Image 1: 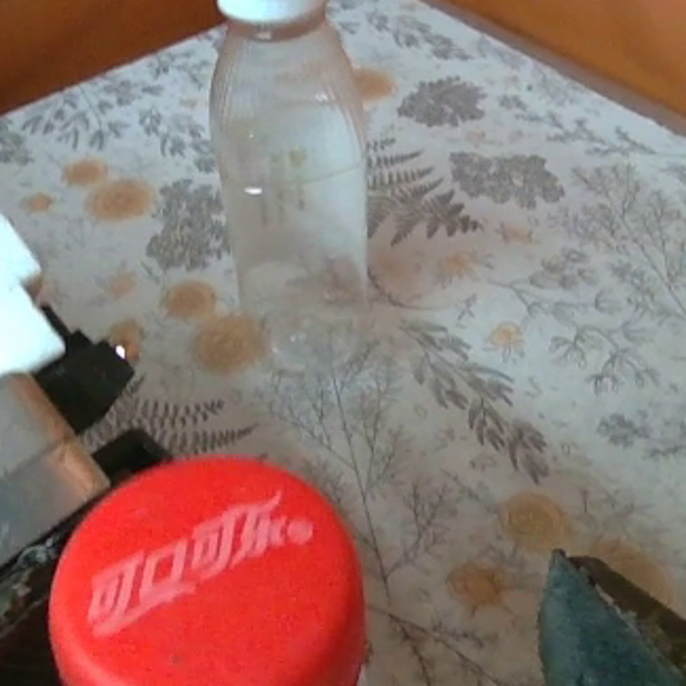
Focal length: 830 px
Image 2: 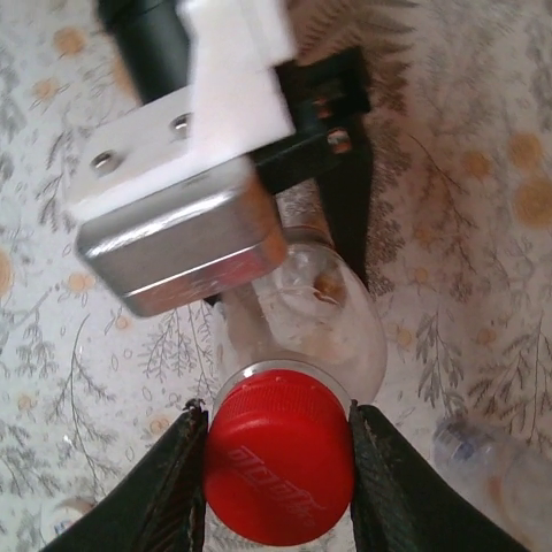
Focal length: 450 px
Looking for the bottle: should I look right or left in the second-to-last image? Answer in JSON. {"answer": "left"}
